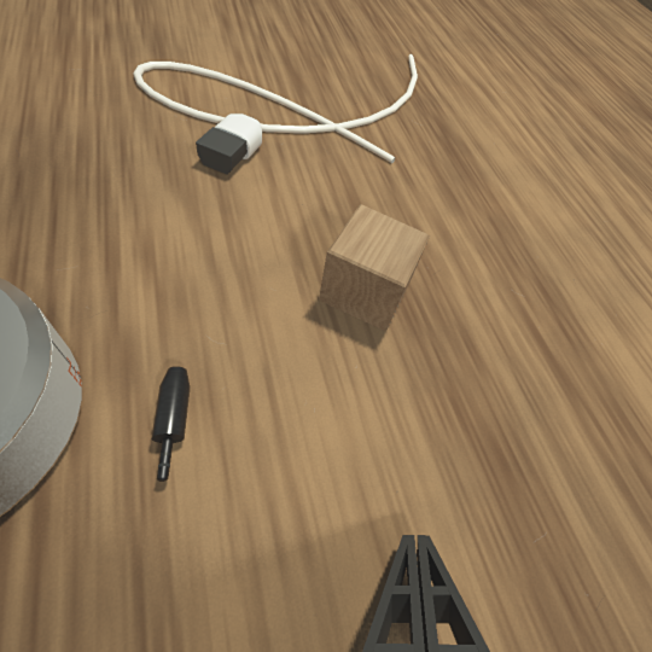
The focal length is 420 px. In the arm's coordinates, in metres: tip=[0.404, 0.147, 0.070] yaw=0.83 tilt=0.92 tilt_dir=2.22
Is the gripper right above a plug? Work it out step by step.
Plug: pixel (170, 415)
Going straight down, the gripper lands at: (410, 547)
Offset right in the image ≈ -0.088 m
Offset up in the image ≈ 0.036 m
Image right, in the arm's axes = (cos(yaw), sin(yaw)) = (cos(0.83), sin(0.83)) = (0.675, 0.738)
Image up, in the arm's axes = (-sin(yaw), cos(yaw)) = (-0.738, 0.675)
Move = offset right × image right + offset up × image up = -0.088 × (0.675, 0.738) + 0.036 × (-0.738, 0.675) = (-0.086, -0.041) m
Target = tip + move = (0.404, 0.147) + (-0.086, -0.041) = (0.318, 0.106) m
Length of the move = √((-0.086)² + (-0.041)²) = 0.095 m
Lined up (within 0.02 m)? 0.095 ≥ 0.02, so no
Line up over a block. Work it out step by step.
Block: pixel (371, 266)
Going straight down, the gripper lands at: (410, 547)
Offset right in the image ≈ -0.024 m
Offset up in the image ≈ 0.096 m
Image right, in the arm's axes = (cos(yaw), sin(yaw)) = (cos(0.83), sin(0.83)) = (0.675, 0.738)
Image up, in the arm's axes = (-sin(yaw), cos(yaw)) = (-0.738, 0.675)
Move = offset right × image right + offset up × image up = -0.024 × (0.675, 0.738) + 0.096 × (-0.738, 0.675) = (-0.087, 0.047) m
Target = tip + move = (0.404, 0.147) + (-0.087, 0.047) = (0.317, 0.194) m
Length of the move = √((-0.087)² + 0.047²) = 0.099 m
Already lined up (within 0.02 m)? 0.099 ≥ 0.02, so no
